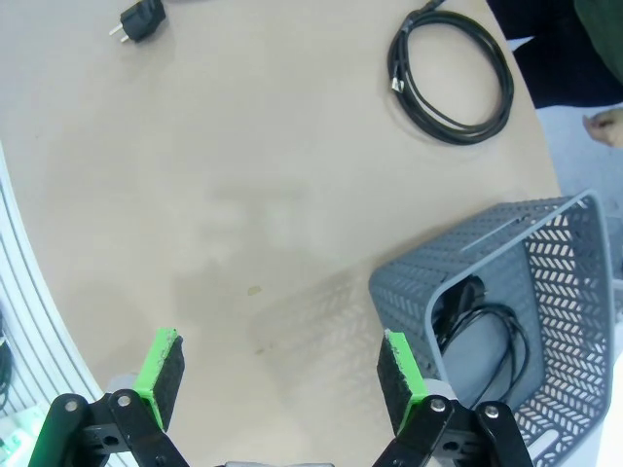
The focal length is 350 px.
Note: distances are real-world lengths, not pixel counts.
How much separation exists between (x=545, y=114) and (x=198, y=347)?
6.052 ft

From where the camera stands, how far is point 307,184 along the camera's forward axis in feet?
1.04

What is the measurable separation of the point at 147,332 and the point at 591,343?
1.570 feet

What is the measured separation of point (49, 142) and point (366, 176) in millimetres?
312

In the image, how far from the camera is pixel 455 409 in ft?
0.29

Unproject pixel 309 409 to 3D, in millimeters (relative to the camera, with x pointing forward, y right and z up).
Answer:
(336, -3, -172)

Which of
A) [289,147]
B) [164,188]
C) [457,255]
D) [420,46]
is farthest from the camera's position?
[420,46]

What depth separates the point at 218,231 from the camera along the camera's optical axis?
305mm

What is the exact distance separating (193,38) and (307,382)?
1.160 feet

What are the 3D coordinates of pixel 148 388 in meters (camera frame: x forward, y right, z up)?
(0.089, -0.048, -0.043)

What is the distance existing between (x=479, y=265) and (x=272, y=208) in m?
0.18

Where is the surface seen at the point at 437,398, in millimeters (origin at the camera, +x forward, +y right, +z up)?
(89, 36, -44)

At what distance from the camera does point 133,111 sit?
280mm

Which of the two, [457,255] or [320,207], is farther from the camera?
[320,207]

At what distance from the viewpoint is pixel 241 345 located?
317 millimetres

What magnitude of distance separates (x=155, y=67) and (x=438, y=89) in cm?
28.9

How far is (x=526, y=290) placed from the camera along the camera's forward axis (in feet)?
1.25

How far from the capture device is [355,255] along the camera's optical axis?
1.094ft

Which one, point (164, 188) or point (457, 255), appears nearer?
point (457, 255)

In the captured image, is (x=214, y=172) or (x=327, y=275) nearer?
(x=214, y=172)

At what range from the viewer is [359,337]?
0.34 metres

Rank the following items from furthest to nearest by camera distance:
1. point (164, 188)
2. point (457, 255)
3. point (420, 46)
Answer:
point (420, 46), point (164, 188), point (457, 255)

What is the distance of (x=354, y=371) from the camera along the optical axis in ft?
1.12
